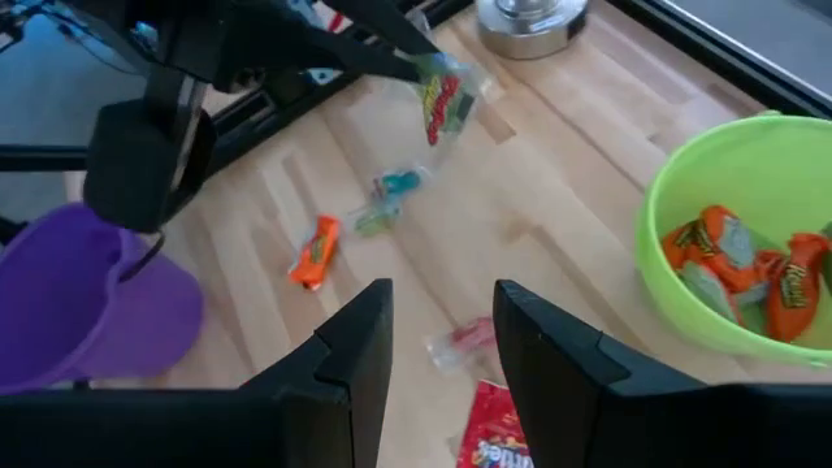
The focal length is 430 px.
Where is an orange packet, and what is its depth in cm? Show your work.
Location: (307, 272)
Opposite edges: (301, 284), (336, 220)
Apparent size = sqrt((336 - 301)**2 + (284 - 220)**2) = 73 px
Real size ~ 7.4 cm
Depth = focal length * real size / apparent size = 430 * 7.4 / 73 = 43.6 cm
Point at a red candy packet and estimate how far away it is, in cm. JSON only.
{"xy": [495, 449], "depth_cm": 32.5}
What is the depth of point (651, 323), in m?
0.336
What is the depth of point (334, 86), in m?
0.533
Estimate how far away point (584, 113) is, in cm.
43.1
